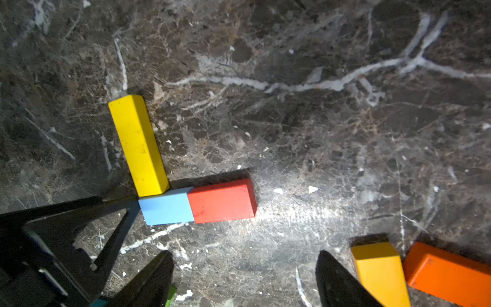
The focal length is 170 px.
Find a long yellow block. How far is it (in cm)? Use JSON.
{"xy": [128, 109], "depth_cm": 15.4}
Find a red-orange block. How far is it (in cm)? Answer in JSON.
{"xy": [224, 201], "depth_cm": 15.0}
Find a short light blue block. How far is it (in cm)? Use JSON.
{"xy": [166, 208], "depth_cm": 16.8}
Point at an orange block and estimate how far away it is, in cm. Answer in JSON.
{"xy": [440, 273], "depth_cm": 12.2}
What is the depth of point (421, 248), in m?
0.129
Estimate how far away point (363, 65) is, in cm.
11.5
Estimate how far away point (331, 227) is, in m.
0.146
